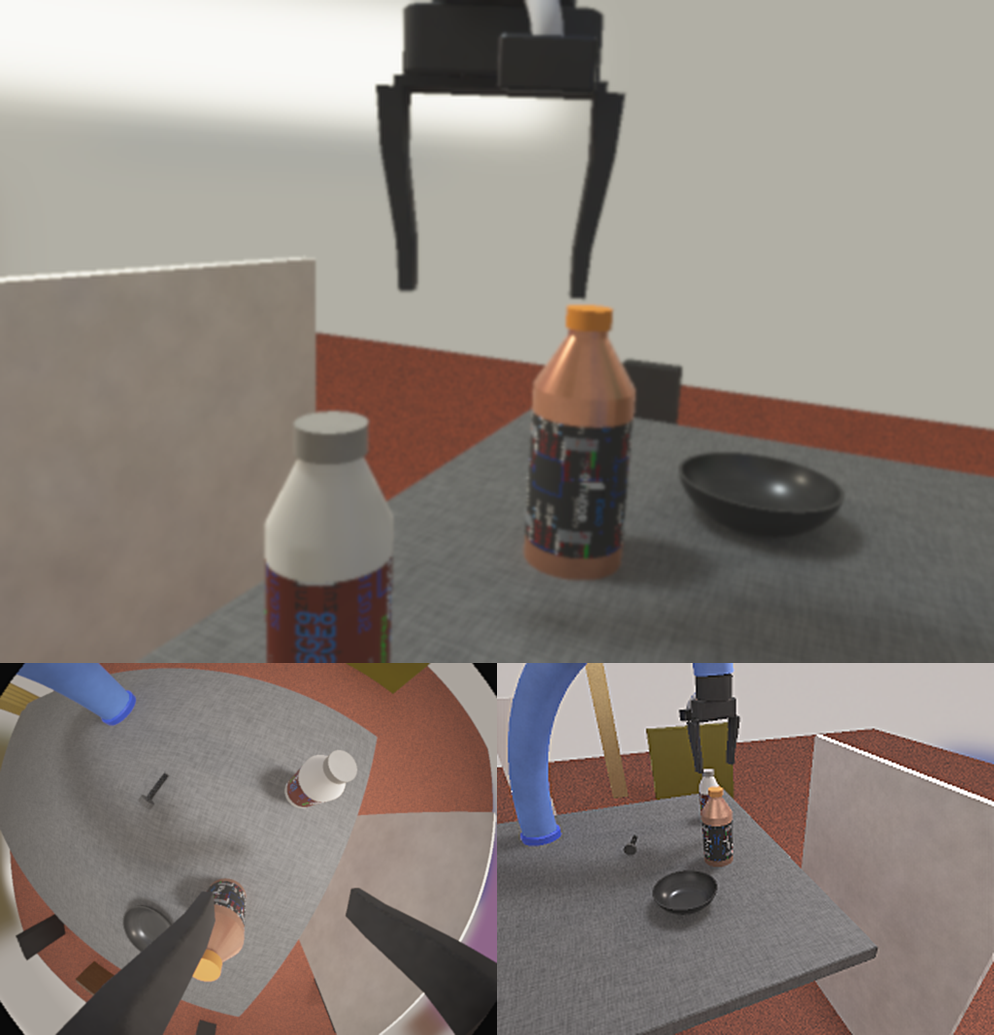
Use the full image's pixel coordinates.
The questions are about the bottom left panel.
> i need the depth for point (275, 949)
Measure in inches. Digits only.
12.3
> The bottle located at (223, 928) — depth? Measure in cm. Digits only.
16.3
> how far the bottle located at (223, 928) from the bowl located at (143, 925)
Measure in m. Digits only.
0.248
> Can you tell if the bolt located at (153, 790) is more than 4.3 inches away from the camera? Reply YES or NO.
YES
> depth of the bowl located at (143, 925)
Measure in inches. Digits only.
12.0
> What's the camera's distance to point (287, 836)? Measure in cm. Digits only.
28.3
